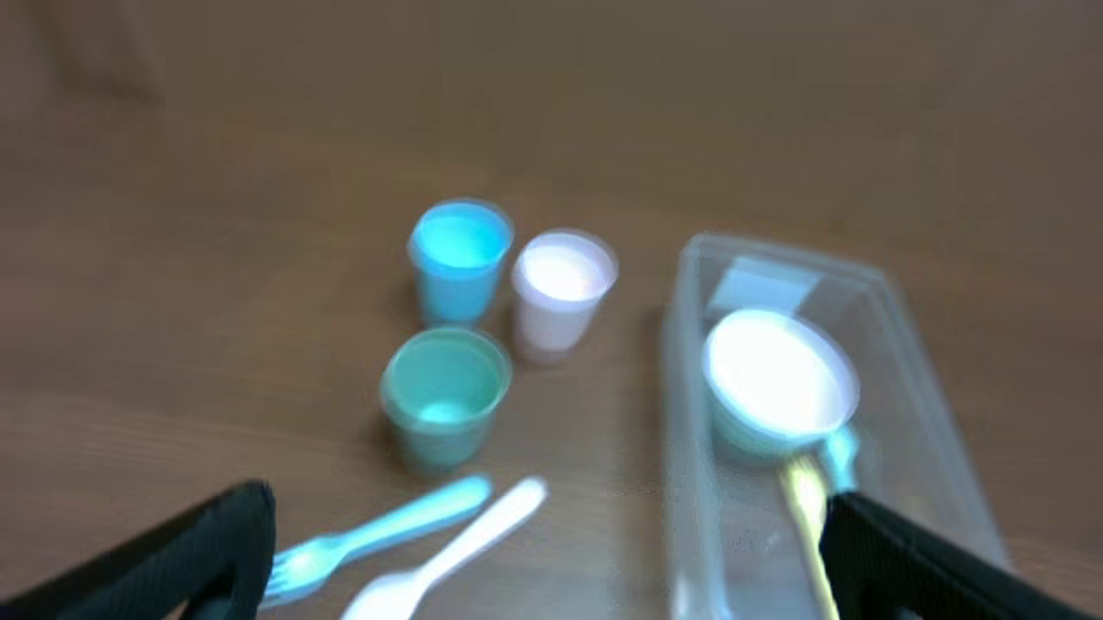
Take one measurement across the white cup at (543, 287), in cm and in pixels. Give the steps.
Real span ≈ 7.1 cm
Edges: (514, 270), (591, 316)
Apparent span = √((591 − 514)² + (316 − 270)²) = 90 px
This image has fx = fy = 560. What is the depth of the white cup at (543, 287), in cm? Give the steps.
Depth = focal length × real span / apparent span = 560 × 7.1 / 90 = 44.2 cm
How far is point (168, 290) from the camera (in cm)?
47.5
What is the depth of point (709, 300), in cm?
52.6
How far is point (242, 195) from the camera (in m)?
0.57
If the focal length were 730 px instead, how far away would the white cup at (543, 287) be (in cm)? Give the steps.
Depth = focal length × real span / apparent span = 730 × 7.1 / 90 = 57.6 cm
